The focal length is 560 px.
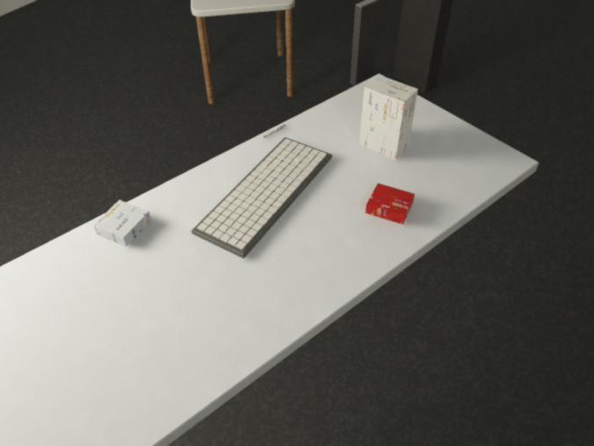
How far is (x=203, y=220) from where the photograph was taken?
1151 millimetres

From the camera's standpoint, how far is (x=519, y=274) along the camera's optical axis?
6.333 feet

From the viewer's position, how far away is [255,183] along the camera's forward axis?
1.22 metres

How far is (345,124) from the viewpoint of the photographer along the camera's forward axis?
1.40m

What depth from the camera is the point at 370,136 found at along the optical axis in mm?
1302

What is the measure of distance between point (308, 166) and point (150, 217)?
0.36 meters

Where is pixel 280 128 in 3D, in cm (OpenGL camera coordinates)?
(-4.0, 23.2, -138.0)

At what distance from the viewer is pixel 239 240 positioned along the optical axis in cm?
111.3

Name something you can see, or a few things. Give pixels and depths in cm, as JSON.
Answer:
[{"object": "box", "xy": [122, 223], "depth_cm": 112.9}, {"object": "keyboard", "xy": [262, 197], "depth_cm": 119.2}]

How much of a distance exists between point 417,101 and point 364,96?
278 mm

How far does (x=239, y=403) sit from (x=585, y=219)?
1443mm

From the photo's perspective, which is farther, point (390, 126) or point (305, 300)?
point (390, 126)

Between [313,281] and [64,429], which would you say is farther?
[313,281]

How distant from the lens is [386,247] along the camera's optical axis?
43.91 inches

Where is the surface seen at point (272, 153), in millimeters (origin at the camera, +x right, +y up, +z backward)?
(-56, 161, -1294)

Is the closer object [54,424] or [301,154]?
[54,424]

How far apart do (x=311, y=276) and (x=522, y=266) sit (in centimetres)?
116.7

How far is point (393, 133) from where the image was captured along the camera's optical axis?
1.25m
